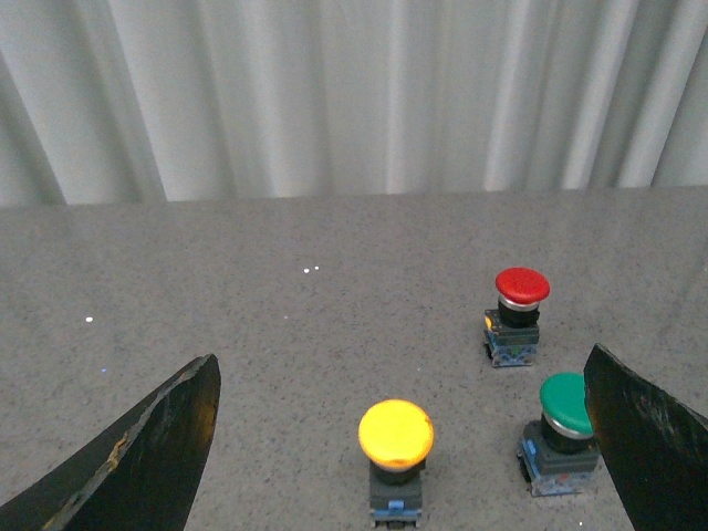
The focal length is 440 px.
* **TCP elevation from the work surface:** 0.192 metres.
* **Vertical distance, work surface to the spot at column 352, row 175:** 0.025 metres.
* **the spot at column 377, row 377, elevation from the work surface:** 0.000 metres.
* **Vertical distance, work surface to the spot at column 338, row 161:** 0.044 metres.
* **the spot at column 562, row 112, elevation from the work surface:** 0.102 metres.
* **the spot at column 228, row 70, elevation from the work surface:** 0.173 metres.
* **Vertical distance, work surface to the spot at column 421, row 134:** 0.082 metres.
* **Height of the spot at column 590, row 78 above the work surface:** 0.146 metres.
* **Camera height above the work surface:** 0.267 metres.
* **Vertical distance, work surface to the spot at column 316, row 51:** 0.190 metres.
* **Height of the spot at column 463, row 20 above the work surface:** 0.216 metres.
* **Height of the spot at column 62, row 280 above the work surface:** 0.000 metres.
